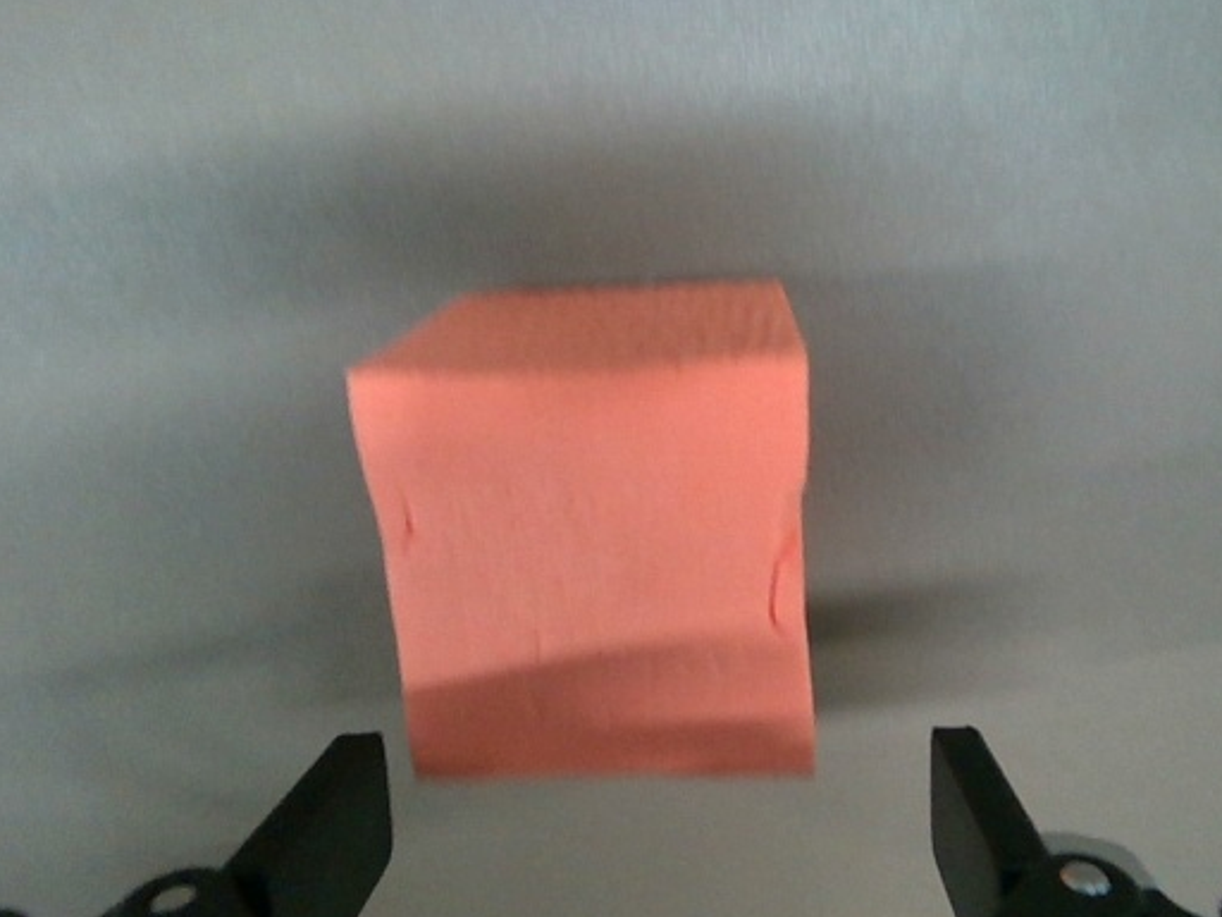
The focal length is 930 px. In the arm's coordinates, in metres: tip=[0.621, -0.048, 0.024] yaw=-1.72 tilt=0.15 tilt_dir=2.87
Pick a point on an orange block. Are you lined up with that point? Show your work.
Orange block: at (585, 454)
Where the gripper would land: (671, 660)
Error right in the image ~ -0.007 m
Error up in the image ~ 0.062 m
Image right, in the arm's axes = (cos(yaw), sin(yaw)) = (cos(-1.72), sin(-1.72)) = (-0.149, -0.989)
Image up, in the arm's axes = (-sin(yaw), cos(yaw)) = (0.989, -0.149)
Move = error right * image right + error up * image up = -0.007 * (-0.149, -0.989) + 0.062 * (0.989, -0.149) = (0.062, -0.002) m
Goal = tip + move = (0.621, -0.048) + (0.062, -0.002) = (0.683, -0.050) m
Distance to move = sqrt(0.062**2 + (-0.002)**2) = 0.062 m
Lined up (within 0.02 m)? 0.062 >= 0.02, so no
